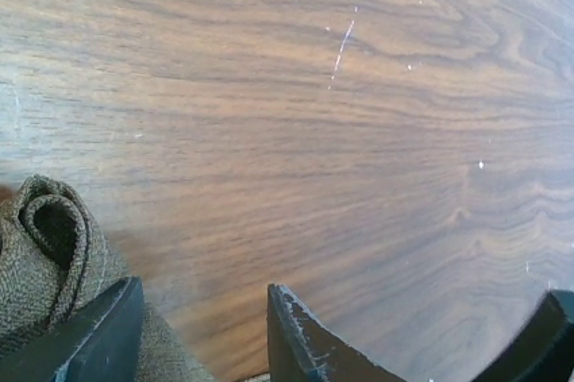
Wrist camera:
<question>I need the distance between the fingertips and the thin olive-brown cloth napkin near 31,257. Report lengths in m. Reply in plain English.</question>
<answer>My estimate: 0.048 m.</answer>
